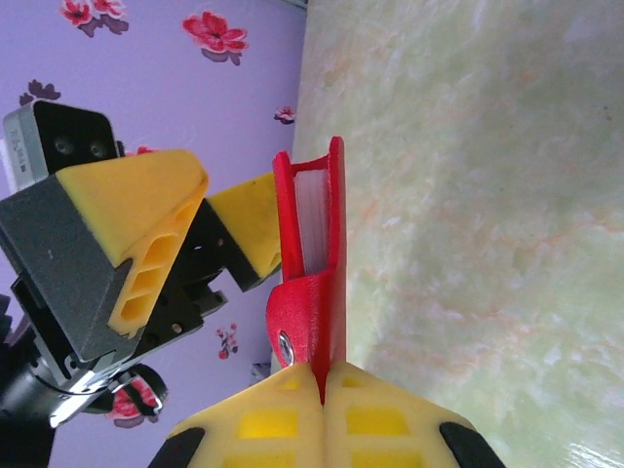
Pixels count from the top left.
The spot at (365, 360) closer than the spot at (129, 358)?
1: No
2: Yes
1
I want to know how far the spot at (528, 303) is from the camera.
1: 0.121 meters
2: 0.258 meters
2
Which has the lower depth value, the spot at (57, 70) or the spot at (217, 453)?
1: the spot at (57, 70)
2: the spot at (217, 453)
2
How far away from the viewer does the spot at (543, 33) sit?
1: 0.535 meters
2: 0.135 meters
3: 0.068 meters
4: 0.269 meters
4
